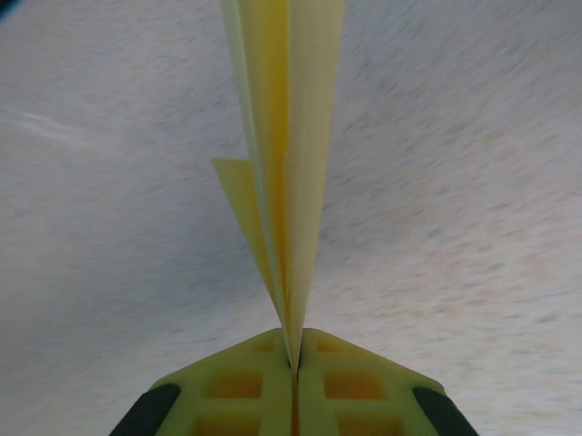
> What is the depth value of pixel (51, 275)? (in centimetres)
36.2
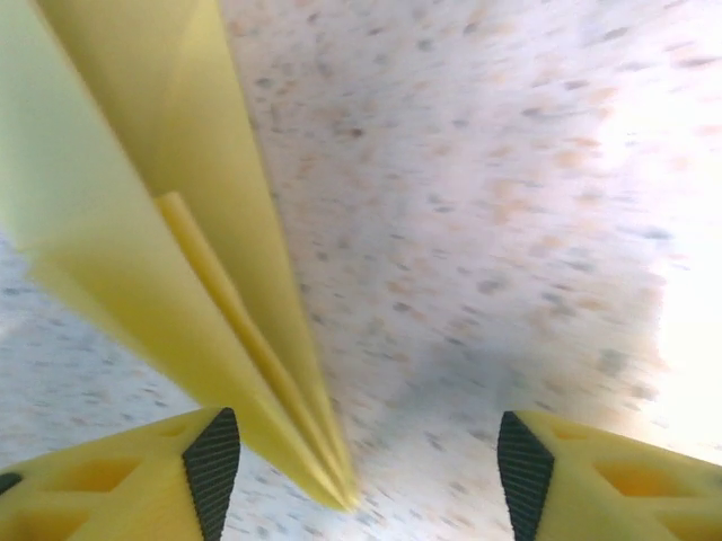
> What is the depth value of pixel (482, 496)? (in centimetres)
10.9
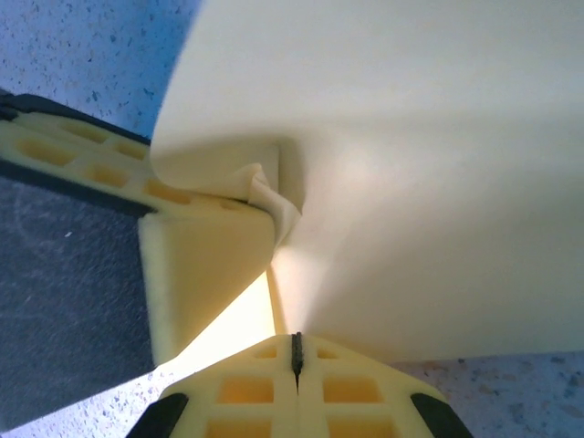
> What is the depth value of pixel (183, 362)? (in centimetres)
13.7
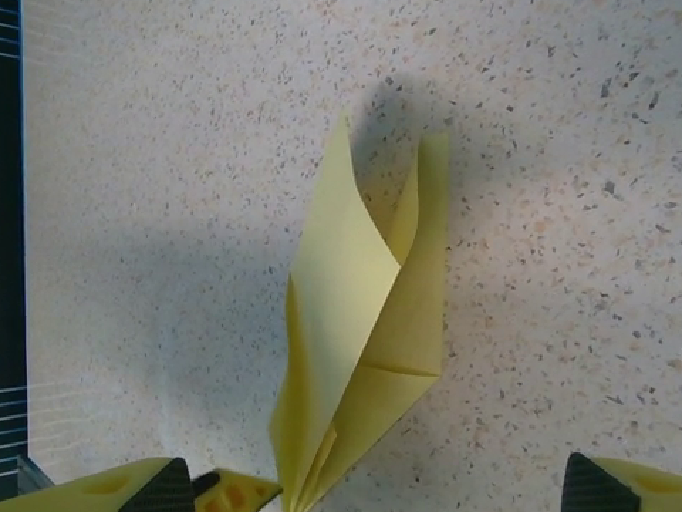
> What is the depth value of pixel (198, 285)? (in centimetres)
37.8
